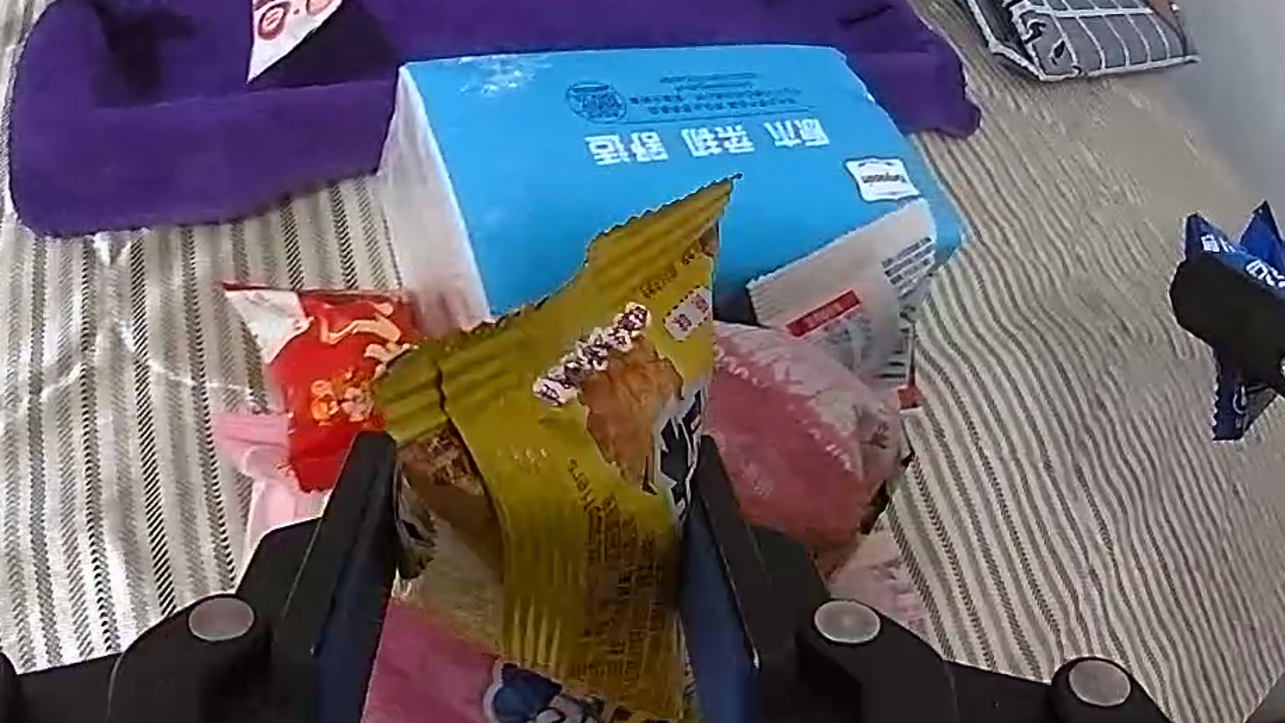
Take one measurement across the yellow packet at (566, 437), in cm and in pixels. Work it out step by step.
True size ≈ 3.8 cm
Edges: (385, 420), (695, 450)
Size in pixels = √((695 - 385)² + (450 - 420)²) = 311 px
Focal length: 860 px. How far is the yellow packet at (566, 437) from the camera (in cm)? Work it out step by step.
Depth = focal length × true size / size in pixels = 860 × 3.8 / 311 = 10.5 cm
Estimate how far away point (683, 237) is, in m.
0.115
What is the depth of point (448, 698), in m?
0.145
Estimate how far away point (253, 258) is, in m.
0.245
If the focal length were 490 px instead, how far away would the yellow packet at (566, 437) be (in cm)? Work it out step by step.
Depth = focal length × true size / size in pixels = 490 × 3.8 / 311 = 6.0 cm
